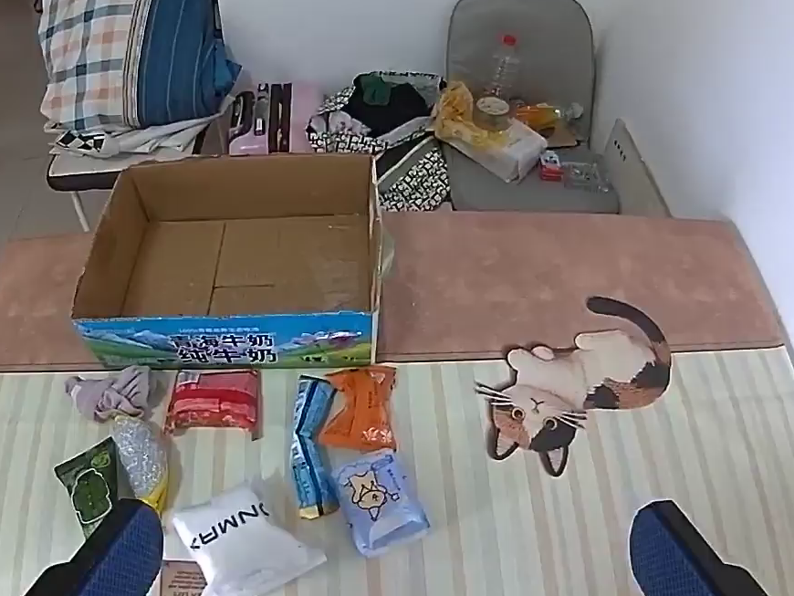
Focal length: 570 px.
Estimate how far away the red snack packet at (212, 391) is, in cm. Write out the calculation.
Real size ≈ 6.1 cm
Edges: (212, 427), (213, 372)
Size in the image = √((213 − 212)² + (427 − 372)²) = 55 px
Depth = focal length × real size / size in the image = 570 × 6.1 / 55 = 63.2 cm
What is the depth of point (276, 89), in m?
1.323
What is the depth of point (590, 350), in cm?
69.1
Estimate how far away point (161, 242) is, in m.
0.738
